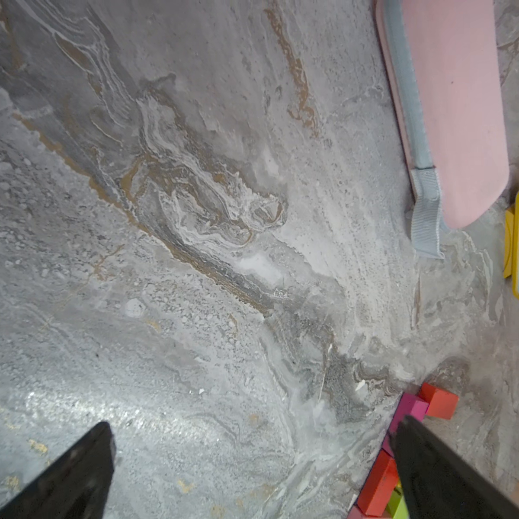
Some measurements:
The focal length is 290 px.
The straight-line distance between the gripper tips and the red block @ <442, 401> is 12.7 inches.
Compared with the jaws, the magenta block @ <414, 406> is off to the right.
The forward distance from the fingertips along the gripper's pointing direction to the magenta block @ <414, 406> is 5.6 inches.
